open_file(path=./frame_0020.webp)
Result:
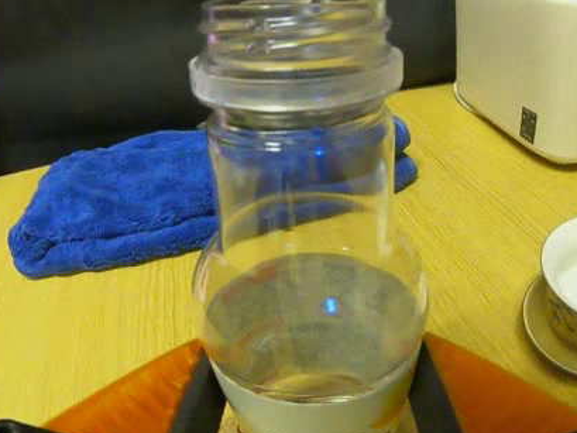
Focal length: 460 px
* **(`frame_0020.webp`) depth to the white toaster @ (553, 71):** 11 inches
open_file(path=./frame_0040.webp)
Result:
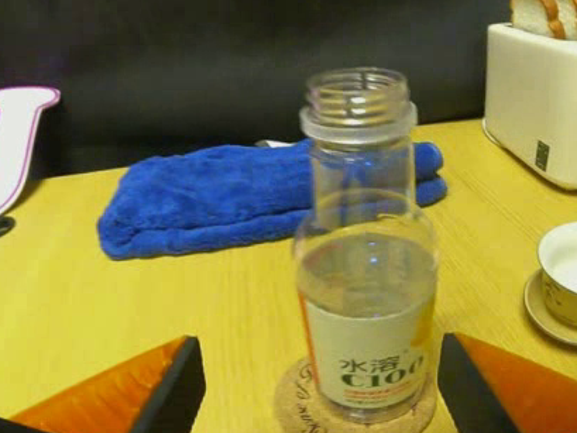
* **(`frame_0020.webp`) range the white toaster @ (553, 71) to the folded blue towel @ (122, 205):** 13 inches
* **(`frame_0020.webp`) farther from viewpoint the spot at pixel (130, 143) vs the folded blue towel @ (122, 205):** The spot at pixel (130, 143)
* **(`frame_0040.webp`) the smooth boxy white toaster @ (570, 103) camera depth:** 13 inches
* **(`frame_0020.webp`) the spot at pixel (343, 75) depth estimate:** 3 inches
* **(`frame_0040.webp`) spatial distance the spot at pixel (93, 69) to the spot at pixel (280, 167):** 11 inches
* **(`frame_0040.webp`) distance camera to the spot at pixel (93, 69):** 19 inches
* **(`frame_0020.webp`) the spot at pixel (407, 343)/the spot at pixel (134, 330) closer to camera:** The spot at pixel (407, 343)
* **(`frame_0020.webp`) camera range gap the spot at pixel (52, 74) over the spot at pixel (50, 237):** 5 inches
